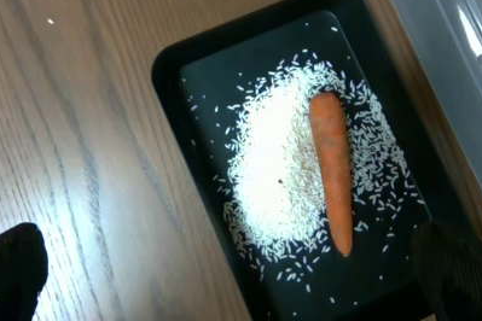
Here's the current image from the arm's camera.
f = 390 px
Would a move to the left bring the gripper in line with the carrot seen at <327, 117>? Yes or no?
No.
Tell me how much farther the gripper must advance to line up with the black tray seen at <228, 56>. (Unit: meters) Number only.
0.266
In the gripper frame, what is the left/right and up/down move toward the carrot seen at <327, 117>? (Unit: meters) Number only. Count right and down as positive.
0.083, 0.081
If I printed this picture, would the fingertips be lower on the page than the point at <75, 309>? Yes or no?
No.
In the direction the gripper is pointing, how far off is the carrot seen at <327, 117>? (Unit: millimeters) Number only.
217
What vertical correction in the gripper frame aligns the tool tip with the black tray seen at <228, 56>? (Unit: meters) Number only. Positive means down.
0.044
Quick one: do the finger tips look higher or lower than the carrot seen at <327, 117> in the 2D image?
Lower.
